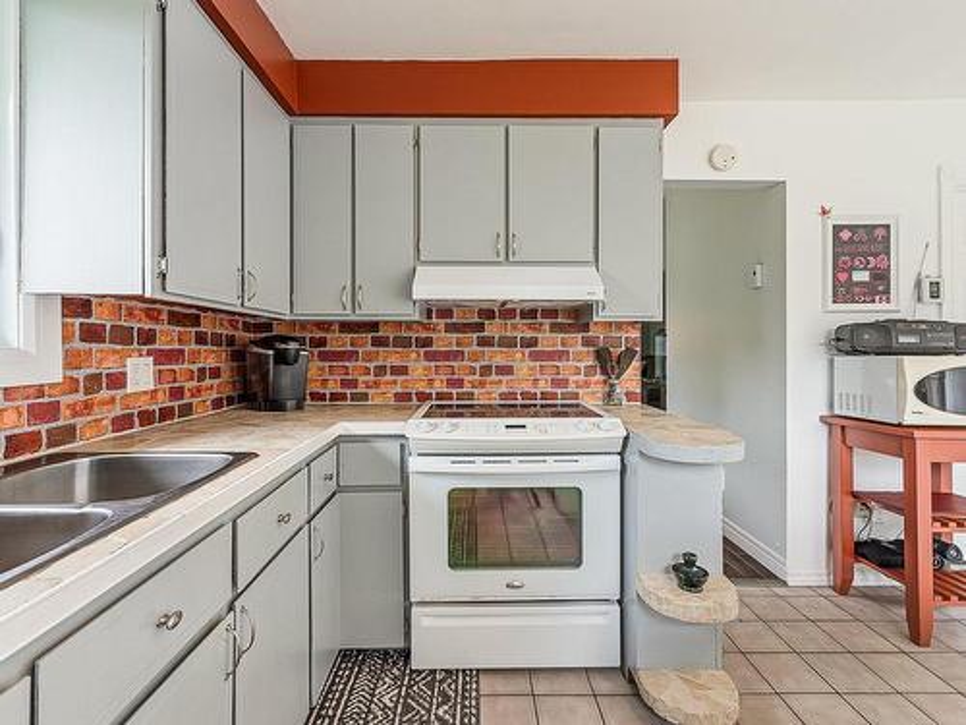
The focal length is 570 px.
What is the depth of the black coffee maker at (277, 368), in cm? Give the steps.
Edge pixels: (277, 334), (277, 410)
Real size ≈ 31.5 cm
Apparent size = 410 - 334 = 76 px
Distance from the camera = focal length · real size / apparent size = 570 · 31.5 / 76 = 236.2 cm
